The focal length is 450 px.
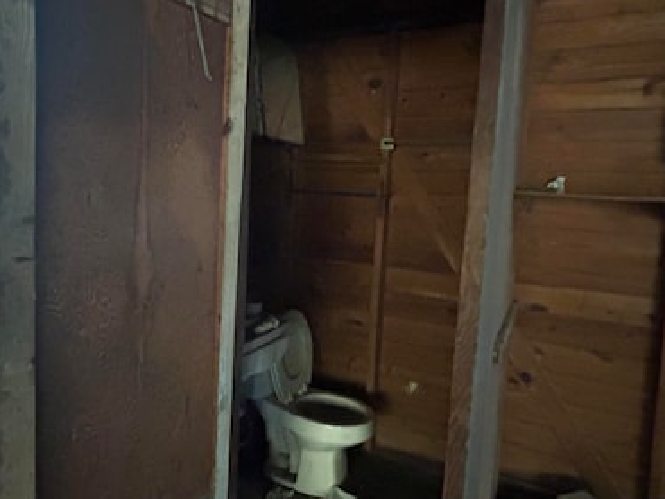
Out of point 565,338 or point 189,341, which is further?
point 565,338

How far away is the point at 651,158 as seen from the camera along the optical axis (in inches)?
72.8

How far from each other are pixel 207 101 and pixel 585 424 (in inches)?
80.6

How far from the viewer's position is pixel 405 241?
2.40m

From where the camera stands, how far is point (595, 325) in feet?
6.54

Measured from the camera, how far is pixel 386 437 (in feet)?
8.27

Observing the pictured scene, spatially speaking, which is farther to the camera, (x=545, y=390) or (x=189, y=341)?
(x=545, y=390)

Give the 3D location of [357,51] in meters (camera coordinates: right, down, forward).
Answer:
(0.13, -1.08, 2.42)

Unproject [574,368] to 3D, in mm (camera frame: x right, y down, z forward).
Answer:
(1060, 525, 2044)

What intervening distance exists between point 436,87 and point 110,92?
179 centimetres

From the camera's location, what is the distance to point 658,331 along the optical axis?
1.88 meters

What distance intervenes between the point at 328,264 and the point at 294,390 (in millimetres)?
716

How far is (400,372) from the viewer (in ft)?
8.11

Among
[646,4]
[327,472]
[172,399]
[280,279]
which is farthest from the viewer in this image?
[280,279]

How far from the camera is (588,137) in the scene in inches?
76.0

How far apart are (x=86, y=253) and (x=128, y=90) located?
0.33m

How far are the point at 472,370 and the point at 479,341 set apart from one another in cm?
7

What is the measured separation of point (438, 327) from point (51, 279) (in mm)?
1934

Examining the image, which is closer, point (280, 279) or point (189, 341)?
point (189, 341)

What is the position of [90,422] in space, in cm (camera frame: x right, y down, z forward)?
(-49, 34, 87)

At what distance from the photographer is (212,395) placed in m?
1.24

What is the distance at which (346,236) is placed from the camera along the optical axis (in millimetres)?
2537

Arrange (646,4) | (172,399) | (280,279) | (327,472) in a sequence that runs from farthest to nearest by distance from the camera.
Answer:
(280,279), (327,472), (646,4), (172,399)
